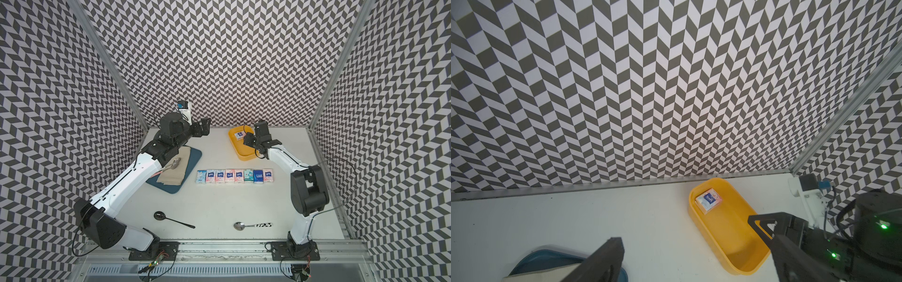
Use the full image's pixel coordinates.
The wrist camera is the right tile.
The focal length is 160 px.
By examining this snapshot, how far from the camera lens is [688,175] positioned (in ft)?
1.92

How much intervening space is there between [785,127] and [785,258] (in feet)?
1.93

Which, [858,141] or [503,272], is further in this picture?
[858,141]

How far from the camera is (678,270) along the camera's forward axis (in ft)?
1.25

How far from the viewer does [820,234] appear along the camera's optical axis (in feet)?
0.75

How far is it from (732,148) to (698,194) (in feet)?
0.63

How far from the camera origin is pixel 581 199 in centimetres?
44.5

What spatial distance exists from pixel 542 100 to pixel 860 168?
3.032 feet

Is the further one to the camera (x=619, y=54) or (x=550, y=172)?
(x=550, y=172)

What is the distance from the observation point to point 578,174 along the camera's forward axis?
1.438 ft

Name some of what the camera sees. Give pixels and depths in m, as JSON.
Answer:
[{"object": "storage box", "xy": [731, 234], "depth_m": 0.469}]

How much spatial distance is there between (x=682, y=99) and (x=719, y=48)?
124 mm

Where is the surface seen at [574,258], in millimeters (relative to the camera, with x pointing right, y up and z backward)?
(-250, -234, -350)

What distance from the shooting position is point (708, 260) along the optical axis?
1.346 ft

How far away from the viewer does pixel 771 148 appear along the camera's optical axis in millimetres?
623

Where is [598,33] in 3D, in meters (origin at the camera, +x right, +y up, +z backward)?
(-0.141, 0.173, -0.255)

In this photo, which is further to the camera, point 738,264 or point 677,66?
point 738,264

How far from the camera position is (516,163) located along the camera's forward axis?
368 mm
